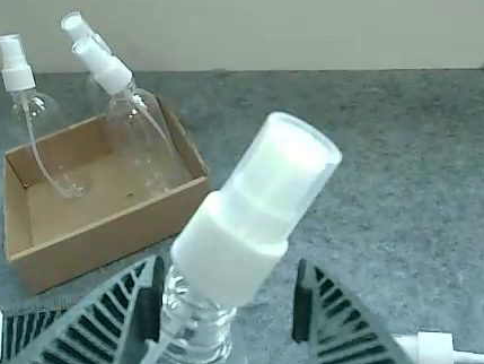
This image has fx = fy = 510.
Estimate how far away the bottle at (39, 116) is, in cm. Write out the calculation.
Real size ≈ 14.0 cm
Endpoints: (8, 35), (71, 196)
Size in the image = √((71 - 8)² + (196 - 35)²) = 173 px
Depth = focal length · real size / size in the image = 510 · 14.0 / 173 = 41.3 cm
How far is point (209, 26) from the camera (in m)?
0.543
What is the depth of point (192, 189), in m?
0.366
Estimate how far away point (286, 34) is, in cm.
51.5
